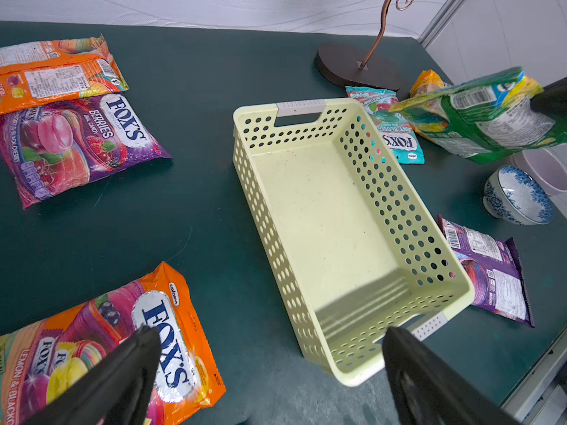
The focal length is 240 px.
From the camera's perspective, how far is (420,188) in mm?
455

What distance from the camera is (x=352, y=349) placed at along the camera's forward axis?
0.252 m

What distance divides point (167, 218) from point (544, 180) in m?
0.751

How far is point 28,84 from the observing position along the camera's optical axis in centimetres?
26.6

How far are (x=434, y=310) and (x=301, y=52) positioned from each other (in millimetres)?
506

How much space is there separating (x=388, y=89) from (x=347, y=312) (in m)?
0.450

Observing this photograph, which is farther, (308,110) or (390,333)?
(308,110)

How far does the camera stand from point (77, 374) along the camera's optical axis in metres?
0.190

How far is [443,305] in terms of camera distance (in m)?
0.271

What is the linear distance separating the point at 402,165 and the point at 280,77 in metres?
0.283

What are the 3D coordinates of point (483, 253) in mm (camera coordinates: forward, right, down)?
(406, 324, 61)

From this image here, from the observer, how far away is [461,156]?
0.515 meters

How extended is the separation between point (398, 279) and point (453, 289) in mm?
67

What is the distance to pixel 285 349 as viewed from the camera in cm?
27.4

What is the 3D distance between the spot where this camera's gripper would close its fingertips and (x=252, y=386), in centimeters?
19.8

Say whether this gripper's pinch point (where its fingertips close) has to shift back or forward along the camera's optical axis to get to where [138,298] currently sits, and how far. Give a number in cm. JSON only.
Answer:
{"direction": "forward", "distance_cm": 12.8}

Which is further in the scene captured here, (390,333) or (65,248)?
(65,248)

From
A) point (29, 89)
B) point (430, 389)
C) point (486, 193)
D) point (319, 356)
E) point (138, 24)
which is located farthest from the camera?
point (486, 193)

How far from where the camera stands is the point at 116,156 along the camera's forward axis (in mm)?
270

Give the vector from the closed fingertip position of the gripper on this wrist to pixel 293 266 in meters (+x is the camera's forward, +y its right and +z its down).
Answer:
(0.132, 0.013, 0.000)

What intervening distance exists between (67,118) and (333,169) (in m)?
0.363

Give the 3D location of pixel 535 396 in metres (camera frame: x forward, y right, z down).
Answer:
(0.355, 0.348, 0.238)

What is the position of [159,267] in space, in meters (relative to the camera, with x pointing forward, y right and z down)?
(0.247, -0.131, 0.054)

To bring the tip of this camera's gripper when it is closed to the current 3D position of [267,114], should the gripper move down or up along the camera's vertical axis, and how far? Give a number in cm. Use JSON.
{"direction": "up", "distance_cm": 16.4}

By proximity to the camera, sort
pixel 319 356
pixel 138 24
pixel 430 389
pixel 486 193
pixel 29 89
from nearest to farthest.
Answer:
pixel 430 389 → pixel 319 356 → pixel 29 89 → pixel 138 24 → pixel 486 193

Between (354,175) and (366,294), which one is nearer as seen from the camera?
(366,294)

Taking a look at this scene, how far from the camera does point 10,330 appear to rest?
20.6 centimetres
